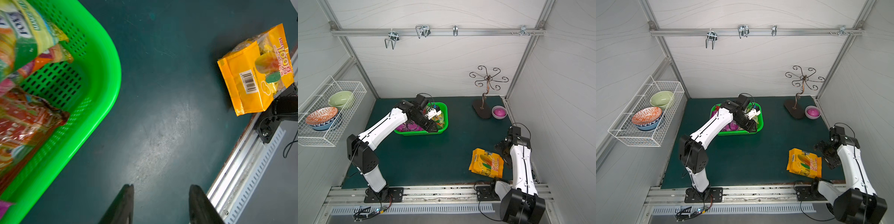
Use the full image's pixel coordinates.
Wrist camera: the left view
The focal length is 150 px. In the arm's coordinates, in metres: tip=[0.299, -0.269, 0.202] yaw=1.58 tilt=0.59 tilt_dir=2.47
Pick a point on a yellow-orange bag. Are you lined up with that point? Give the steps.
Yellow-orange bag: pixel (250, 73)
Going straight down, the gripper lands at: (122, 138)
Error right in the image ≈ 0.239 m
Error up in the image ≈ 0.115 m
Image right, in the arm's axes = (cos(yaw), sin(yaw)) = (cos(1.58), sin(1.58)) = (-0.009, 1.000)
Image up, in the arm's axes = (-sin(yaw), cos(yaw)) = (-1.000, -0.009)
Move = error right * image right + error up * image up = 0.239 * (-0.009, 1.000) + 0.115 * (-1.000, -0.009) = (-0.117, 0.238) m
Goal = tip + move = (0.299, -0.269) + (-0.117, 0.238) = (0.182, -0.031) m
Length of the move = sqrt((-0.117)^2 + 0.238^2) = 0.265 m
Lined up (within 0.02 m)? 0.265 >= 0.02, so no
